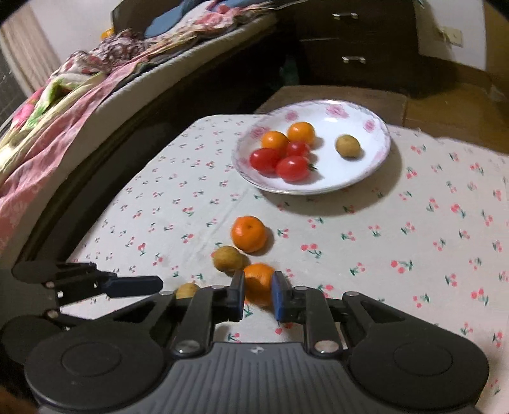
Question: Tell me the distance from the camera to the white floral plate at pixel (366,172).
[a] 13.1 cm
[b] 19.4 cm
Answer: b

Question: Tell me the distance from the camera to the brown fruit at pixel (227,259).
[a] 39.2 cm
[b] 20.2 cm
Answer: b

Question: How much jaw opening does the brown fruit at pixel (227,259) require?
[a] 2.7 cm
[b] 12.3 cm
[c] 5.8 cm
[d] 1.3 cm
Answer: a

